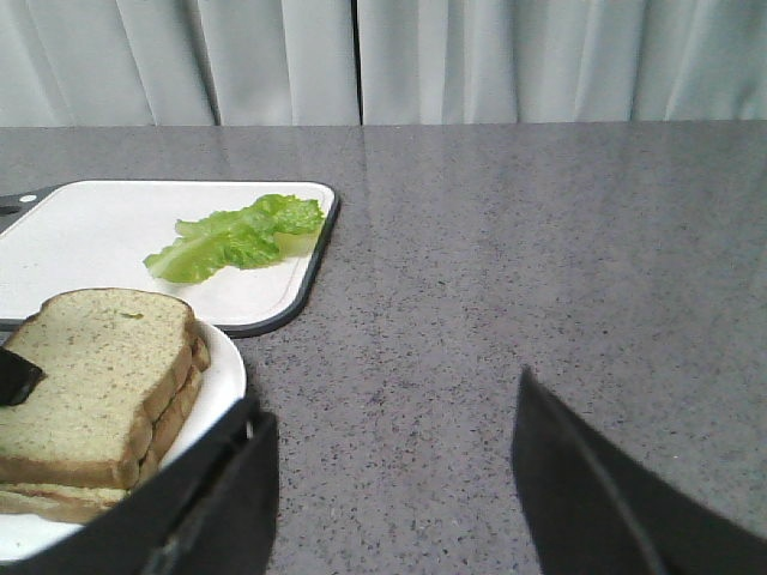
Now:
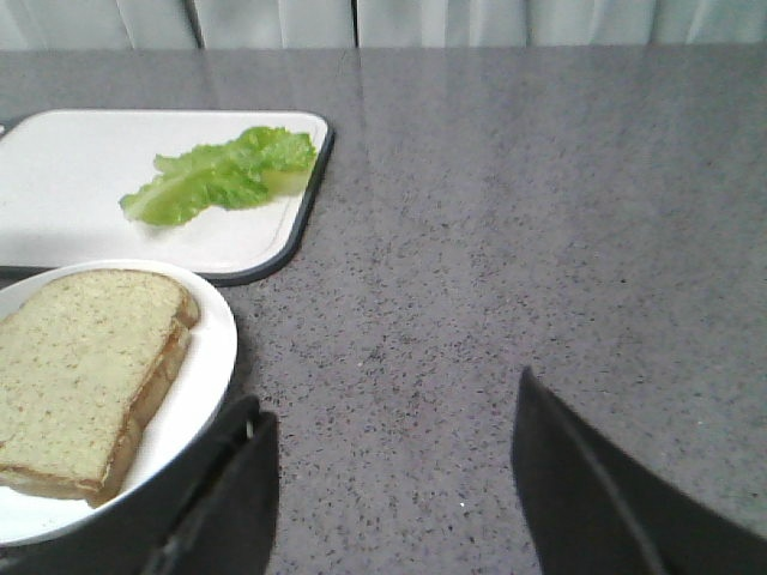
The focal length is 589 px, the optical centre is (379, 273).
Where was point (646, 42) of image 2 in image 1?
[627, 119]
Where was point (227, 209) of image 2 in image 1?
[241, 268]
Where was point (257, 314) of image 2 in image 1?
[267, 362]
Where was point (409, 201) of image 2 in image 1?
[408, 261]
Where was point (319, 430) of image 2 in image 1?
[324, 466]
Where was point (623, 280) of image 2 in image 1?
[605, 331]
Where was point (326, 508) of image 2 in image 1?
[330, 535]
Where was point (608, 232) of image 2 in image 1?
[591, 288]
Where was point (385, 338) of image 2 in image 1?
[385, 383]
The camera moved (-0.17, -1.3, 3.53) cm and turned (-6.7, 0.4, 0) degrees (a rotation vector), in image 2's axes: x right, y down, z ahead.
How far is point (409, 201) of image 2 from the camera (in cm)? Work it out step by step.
Same point in image 1: (408, 261)
Lens distortion: small
With the camera's turn undone = (408, 261) rotated by (6.7, -0.4, 0) degrees = (404, 192)
Shift in y = 192 − 201 = -9 px, too small to triangulate
Estimated depth ≈ 45.6 cm
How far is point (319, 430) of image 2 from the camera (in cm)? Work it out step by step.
Same point in image 1: (324, 466)
Lens distortion: small
With the camera's turn undone = (324, 466) rotated by (6.7, -0.4, 0) degrees = (322, 392)
Shift in y = 392 − 430 = -38 px
Pixels from centre = 392 − 273 = 119 px
Depth = (focal length × move down − pixels from centre × move ahead) ÷ shift = (589 × (-1.3) − 119 × 3.53) ÷ (-38) = (-765.7 − 420.07) ÷ (-38) = -1185.77 ÷ (-38) = 31.2 cm
